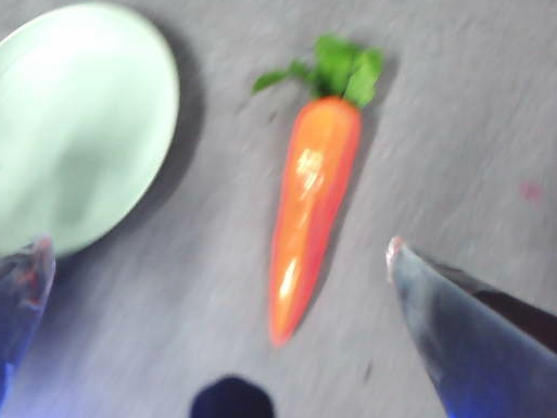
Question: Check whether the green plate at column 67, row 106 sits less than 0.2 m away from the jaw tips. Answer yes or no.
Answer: No

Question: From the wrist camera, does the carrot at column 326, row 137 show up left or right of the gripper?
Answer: Right

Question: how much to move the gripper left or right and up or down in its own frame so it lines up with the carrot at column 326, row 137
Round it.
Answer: Right: 6 cm, down: 2 cm

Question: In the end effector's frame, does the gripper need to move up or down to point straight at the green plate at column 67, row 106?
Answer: Down

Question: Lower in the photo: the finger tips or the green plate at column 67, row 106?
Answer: The finger tips

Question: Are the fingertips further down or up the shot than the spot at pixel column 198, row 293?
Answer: Up

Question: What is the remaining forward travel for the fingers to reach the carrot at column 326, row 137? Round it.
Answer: 16 cm

